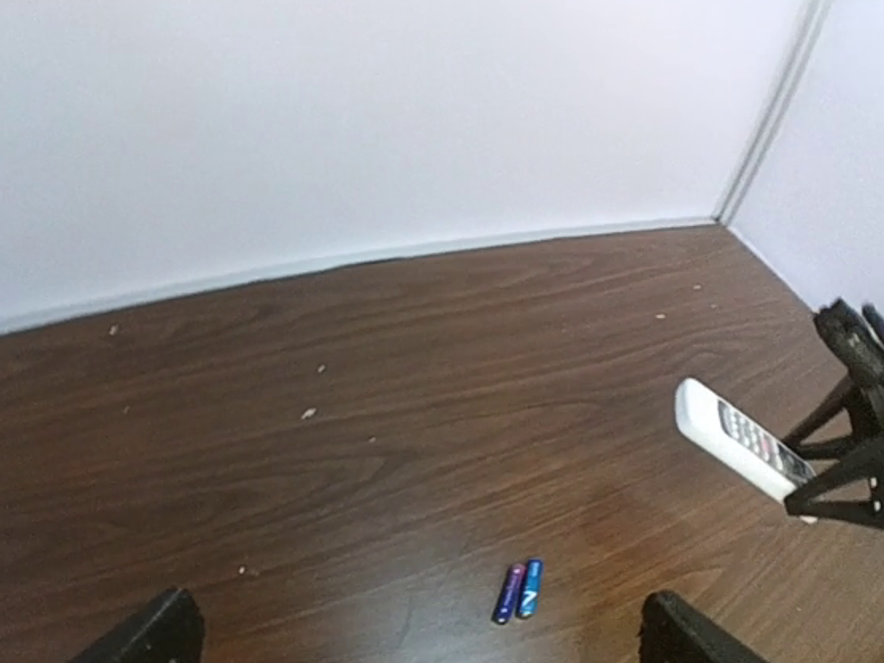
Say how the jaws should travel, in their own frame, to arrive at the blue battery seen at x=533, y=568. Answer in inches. Go 3.1 in to the right, 7.7 in down and 7.6 in forward.
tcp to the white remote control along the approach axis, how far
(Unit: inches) 7.7 in from the fingertips.
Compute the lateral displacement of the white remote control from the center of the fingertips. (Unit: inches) Around 7.2 in to the right.
